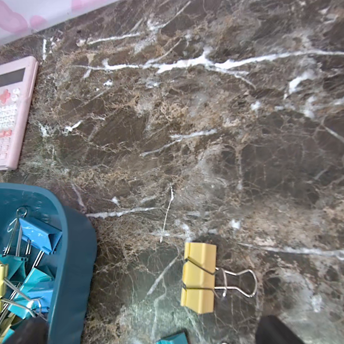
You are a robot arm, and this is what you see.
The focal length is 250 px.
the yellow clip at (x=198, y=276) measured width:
27 mm
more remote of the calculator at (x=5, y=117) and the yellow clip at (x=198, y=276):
the calculator
